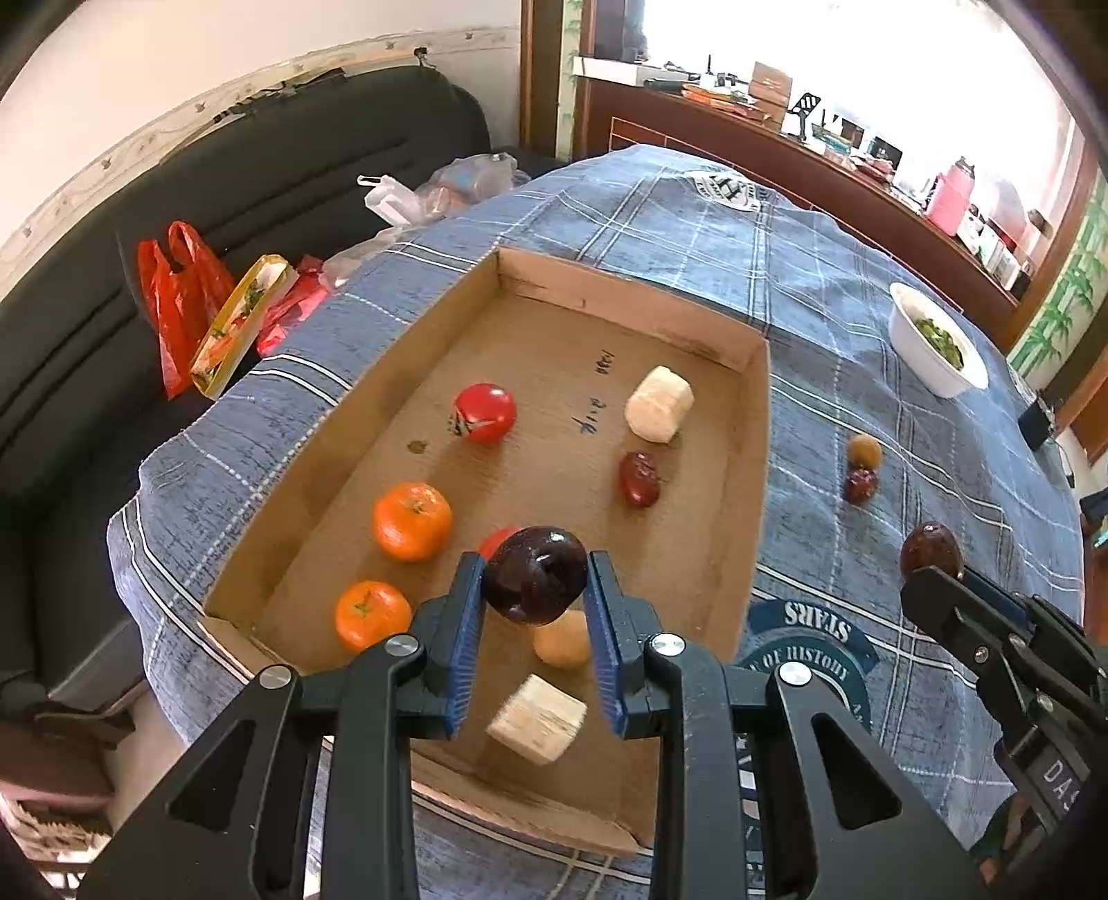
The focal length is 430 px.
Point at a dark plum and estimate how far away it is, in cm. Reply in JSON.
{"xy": [535, 575], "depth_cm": 10.5}
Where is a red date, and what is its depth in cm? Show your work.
Position in the image: (639, 478)
Endpoints: (639, 451), (639, 508)
Size in pixels = 508 - 451 = 57 px
Actual size ~ 2.9 cm
Depth = focal length * actual size / size in pixels = 430 * 2.9 / 57 = 21.9 cm
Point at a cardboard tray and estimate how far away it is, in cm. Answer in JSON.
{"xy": [755, 485], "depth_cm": 19.6}
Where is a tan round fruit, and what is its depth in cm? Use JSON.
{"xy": [563, 641], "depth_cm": 15.8}
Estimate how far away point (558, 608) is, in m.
0.109
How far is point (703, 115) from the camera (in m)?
0.665
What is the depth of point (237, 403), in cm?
23.6
